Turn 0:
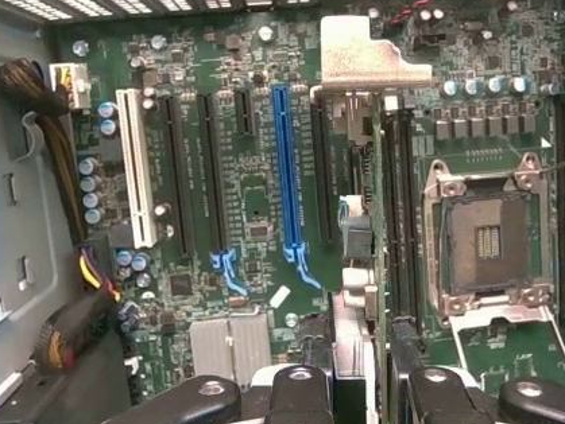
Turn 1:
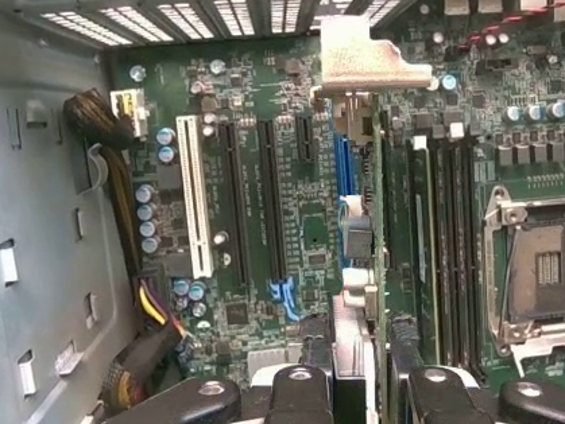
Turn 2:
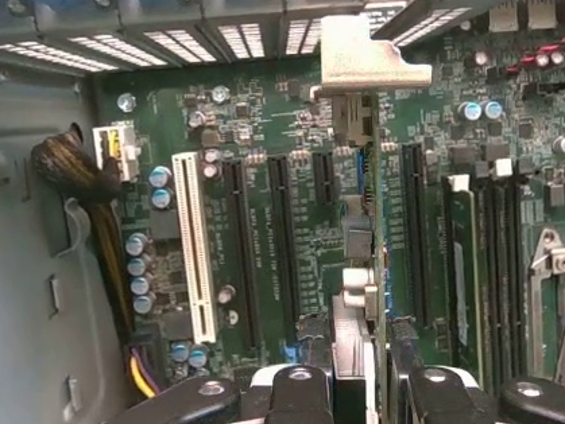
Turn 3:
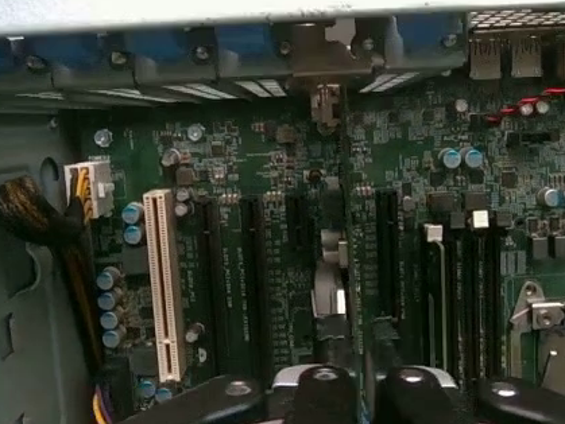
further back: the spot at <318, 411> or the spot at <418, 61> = spot at <418, 61>
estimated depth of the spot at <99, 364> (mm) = 257
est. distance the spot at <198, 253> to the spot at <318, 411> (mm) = 160
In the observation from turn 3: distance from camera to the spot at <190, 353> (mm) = 256
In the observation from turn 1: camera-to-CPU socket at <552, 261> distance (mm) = 300
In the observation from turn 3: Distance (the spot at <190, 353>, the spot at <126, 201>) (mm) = 77
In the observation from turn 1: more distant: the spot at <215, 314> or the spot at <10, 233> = spot at <215, 314>
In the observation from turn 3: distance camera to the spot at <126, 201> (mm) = 248
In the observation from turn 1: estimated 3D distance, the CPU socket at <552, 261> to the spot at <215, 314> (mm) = 197
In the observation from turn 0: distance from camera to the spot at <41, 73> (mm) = 281
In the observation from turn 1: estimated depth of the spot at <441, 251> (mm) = 295
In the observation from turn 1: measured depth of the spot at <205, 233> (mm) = 283
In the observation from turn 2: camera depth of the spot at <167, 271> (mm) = 253
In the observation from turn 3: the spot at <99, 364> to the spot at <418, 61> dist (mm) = 206
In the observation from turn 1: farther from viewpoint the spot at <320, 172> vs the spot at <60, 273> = spot at <320, 172>
